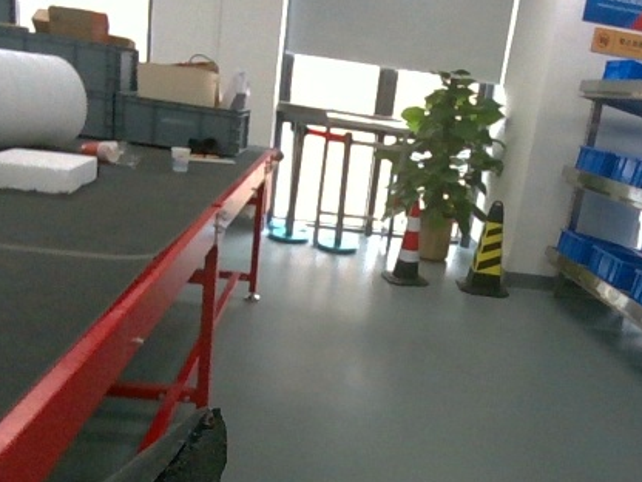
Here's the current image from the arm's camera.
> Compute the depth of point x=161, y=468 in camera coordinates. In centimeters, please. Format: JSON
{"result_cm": 8.5}
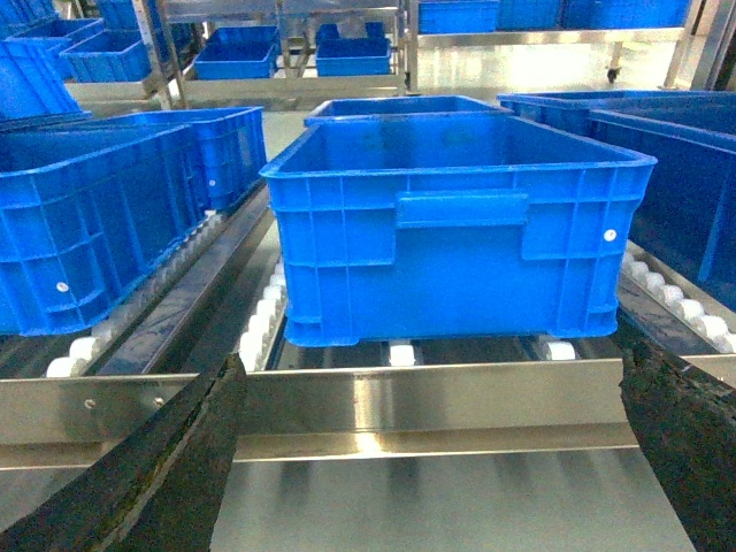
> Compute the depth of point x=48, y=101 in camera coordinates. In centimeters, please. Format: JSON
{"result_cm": 100.2}
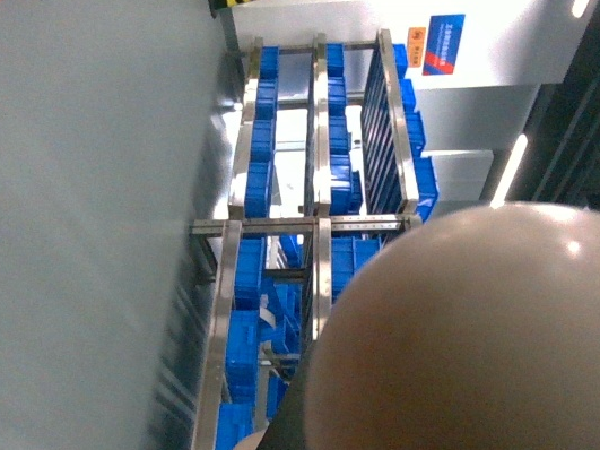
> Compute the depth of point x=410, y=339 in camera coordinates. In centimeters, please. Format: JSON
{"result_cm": 7.0}
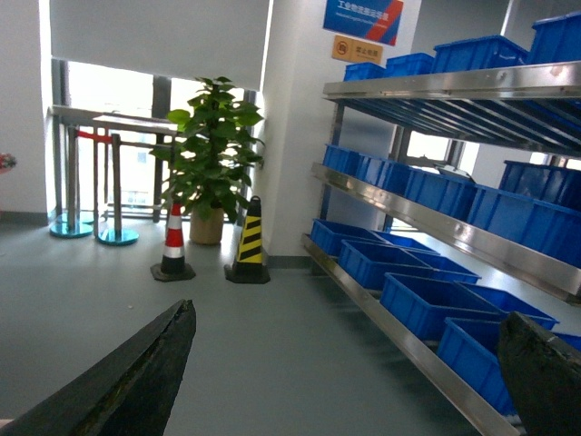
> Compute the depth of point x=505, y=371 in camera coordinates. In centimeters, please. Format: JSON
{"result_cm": 9.5}
